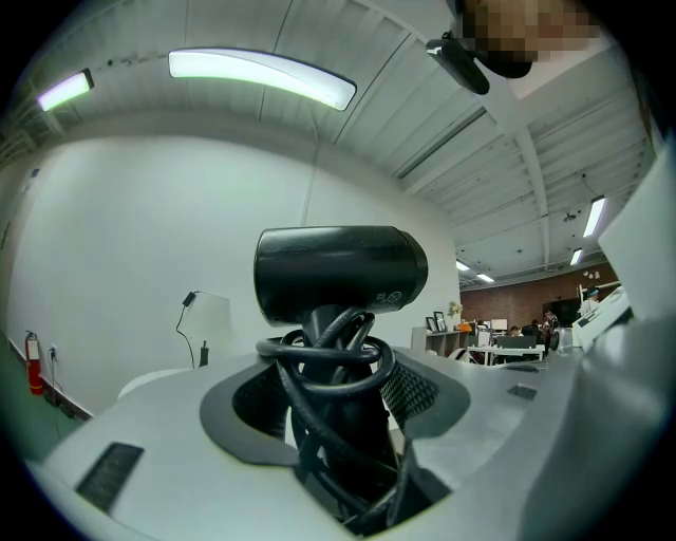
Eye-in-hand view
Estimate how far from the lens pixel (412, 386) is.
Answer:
6.9 cm
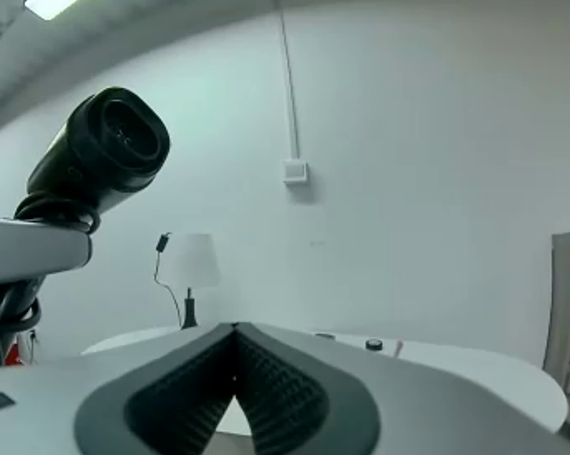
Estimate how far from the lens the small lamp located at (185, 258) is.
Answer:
74.0 cm
